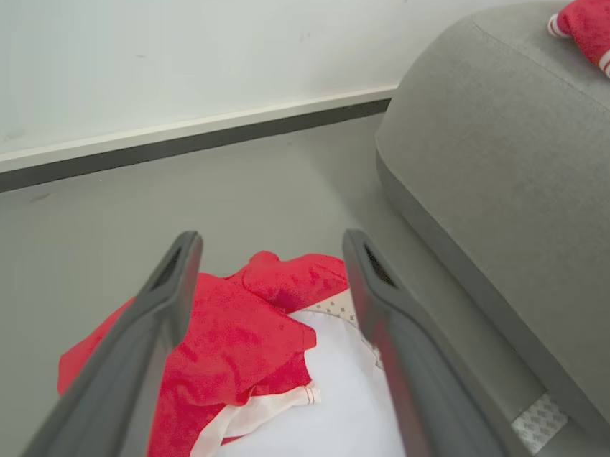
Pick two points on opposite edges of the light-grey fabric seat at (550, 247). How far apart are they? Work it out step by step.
Actual span: about 48.1 cm
Endpoints: (550, 3), (550, 389)
Span in pixels = 389 - 3 = 386 px
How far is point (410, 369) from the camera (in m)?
0.065
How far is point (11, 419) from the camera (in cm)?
37.6
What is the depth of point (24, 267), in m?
0.491
